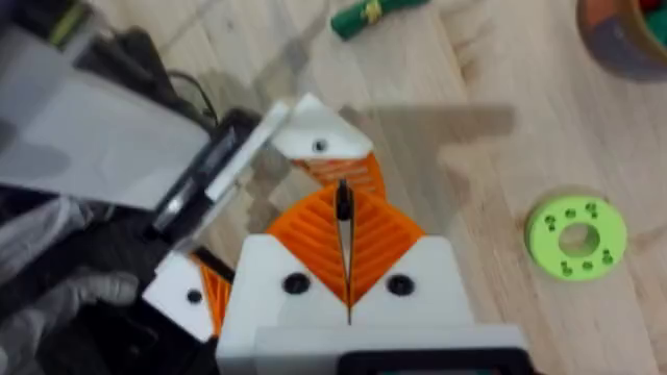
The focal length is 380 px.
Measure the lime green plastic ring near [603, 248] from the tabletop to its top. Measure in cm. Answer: 2.2
